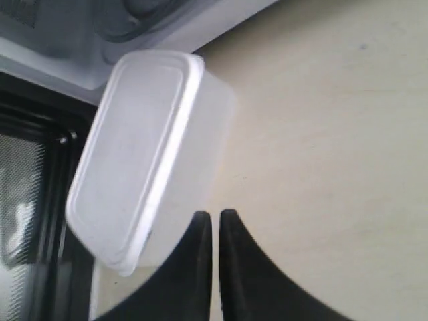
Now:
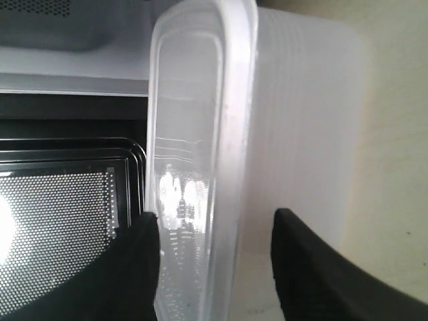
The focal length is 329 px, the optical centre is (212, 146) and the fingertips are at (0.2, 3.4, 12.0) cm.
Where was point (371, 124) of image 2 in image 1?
[237, 117]
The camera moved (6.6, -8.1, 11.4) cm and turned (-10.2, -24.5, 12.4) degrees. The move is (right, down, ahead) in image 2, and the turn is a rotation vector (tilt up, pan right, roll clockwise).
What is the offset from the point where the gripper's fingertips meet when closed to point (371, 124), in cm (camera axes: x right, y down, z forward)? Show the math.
Same point in image 1: (237, 117)
Lens distortion: small
With the camera's turn undone = (237, 117) rotated by (10.2, 24.5, -12.4) degrees = (381, 25)
Shift in y = 25 − 124 = -99 px
Pixels from centre = 25 − 146 = -121 px
Depth = (focal length × move down − pixels from centre × move ahead) / shift = (329 × (-8.1) − (-121) × 11.4) / (-99) = (-2664.9 − (-1379.4)) / (-99) = -1285.5 / (-99) = 13.0 cm
Right of the camera = (x − centre x) × depth / focal length = (371 − 212) × 13.0 / 329 = 6.3 cm
Down from the camera = (y − centre y) × depth / focal length = (124 − 146) × 13.0 / 329 = -0.9 cm
From the fingertips = (right, down, depth) − fingertips = (6.3, -0.9, 13.0) − (0.2, 3.4, 12.0) = (6.1, -4.3, 1.0) cm
Between the fingers? no
